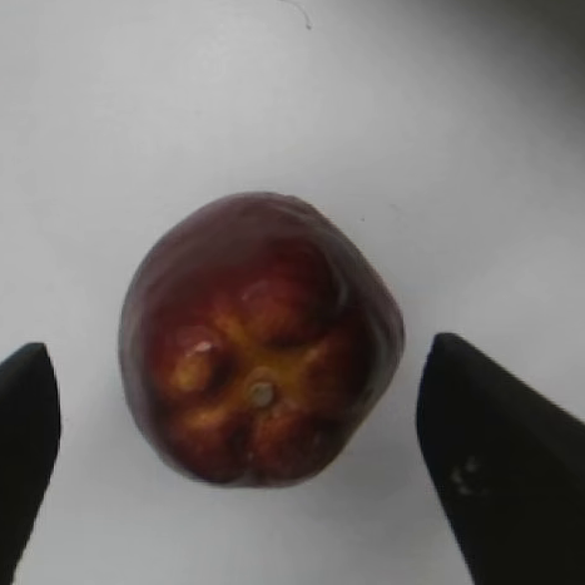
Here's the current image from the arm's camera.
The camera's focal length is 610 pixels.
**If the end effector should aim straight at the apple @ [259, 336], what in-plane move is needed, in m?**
0.003 right, then 0.015 up

